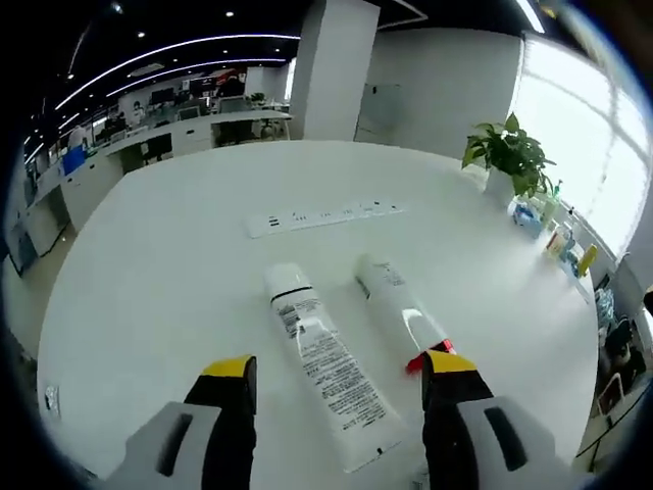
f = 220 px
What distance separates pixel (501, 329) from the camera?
20.9 centimeters.
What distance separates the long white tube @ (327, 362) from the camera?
14.9 centimeters.
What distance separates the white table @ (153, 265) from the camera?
20.4 centimeters.
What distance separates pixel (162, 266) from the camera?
20.6 centimeters.
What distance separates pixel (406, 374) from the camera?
16.4 centimeters.
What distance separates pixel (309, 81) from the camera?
173.4 centimeters.
